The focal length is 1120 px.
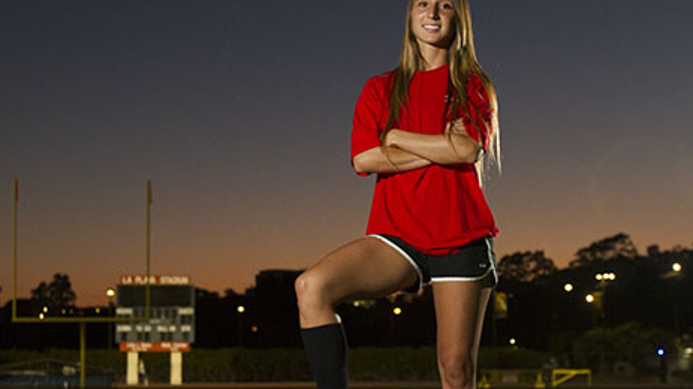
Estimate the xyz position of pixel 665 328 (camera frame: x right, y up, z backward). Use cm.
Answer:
(1929, -811, -6835)

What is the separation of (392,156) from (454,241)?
0.37 meters

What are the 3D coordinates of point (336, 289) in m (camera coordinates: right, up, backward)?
(-0.03, -0.29, -3.42)

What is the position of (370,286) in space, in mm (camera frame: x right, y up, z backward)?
(74, -286, -3496)

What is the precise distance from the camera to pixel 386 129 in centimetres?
380

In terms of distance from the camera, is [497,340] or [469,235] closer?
[469,235]

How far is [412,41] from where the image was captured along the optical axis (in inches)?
157

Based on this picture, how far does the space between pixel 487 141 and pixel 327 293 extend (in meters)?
0.85

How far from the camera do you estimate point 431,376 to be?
4823 centimetres

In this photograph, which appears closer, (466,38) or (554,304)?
(466,38)

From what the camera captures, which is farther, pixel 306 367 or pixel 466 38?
pixel 306 367

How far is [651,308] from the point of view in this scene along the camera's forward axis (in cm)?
6967

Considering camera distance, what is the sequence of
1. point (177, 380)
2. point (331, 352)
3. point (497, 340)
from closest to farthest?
1. point (331, 352)
2. point (177, 380)
3. point (497, 340)

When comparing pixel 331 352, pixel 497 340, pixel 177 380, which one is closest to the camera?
pixel 331 352

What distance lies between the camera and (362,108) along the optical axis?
12.8 ft

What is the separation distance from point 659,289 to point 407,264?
223 feet

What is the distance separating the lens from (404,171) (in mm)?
3774

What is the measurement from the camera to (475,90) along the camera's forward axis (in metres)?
3.91

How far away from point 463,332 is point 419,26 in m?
1.07

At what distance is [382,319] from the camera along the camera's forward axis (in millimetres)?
73419

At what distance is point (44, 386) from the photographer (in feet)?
113

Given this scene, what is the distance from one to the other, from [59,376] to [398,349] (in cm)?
1666

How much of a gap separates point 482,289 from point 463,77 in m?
0.74
